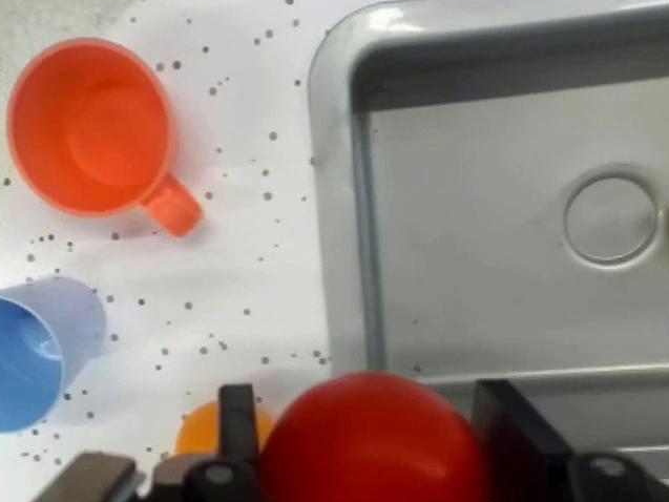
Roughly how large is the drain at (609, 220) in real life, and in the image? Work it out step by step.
Actual span ≈ 3.7 cm
Endpoints: (588, 183), (631, 257)
Apparent span = √((631 - 588)² + (257 - 183)²) = 86 px
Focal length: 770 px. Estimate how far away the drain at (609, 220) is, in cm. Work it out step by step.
Distance = focal length · actual span / apparent span = 770 · 3.7 / 86 = 33.1 cm
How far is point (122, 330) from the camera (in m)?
0.32
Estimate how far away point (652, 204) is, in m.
0.33
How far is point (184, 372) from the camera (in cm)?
31.8
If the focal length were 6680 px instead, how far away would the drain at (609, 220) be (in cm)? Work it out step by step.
Distance = focal length · actual span / apparent span = 6680 · 3.7 / 86 = 287.4 cm
